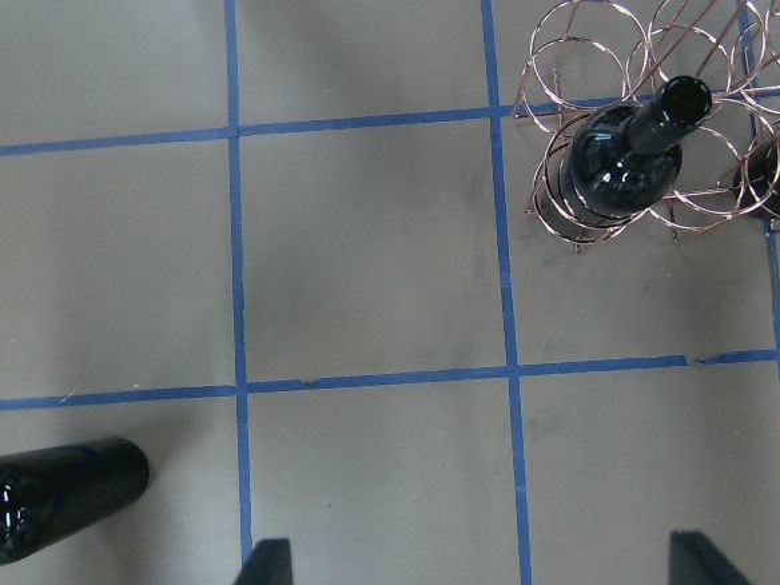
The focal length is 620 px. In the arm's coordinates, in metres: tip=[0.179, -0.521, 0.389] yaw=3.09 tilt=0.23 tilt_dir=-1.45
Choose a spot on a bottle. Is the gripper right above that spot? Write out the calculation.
Bottle: pixel (58, 490)
Going straight down, the gripper lands at: (464, 445)
Offset right in the picture ≈ -0.282 m
Offset up in the picture ≈ -0.020 m
Picture right, in the arm's axes = (cos(yaw), sin(yaw)) = (cos(3.09), sin(3.09)) = (-0.999, 0.052)
Picture up, in the arm's axes = (-sin(yaw), cos(yaw)) = (-0.052, -0.999)
Move = offset right × picture right + offset up × picture up = -0.282 × (-0.999, 0.052) + (-0.020) × (-0.052, -0.999) = (0.283, 0.005) m
New position = tip + move = (0.179, -0.521) + (0.283, 0.005) = (0.462, -0.516) m
Distance to move = √(0.283² + 0.005²) = 0.283 m
Lined up (within 0.02 m)? 0.283 ≥ 0.02, so no
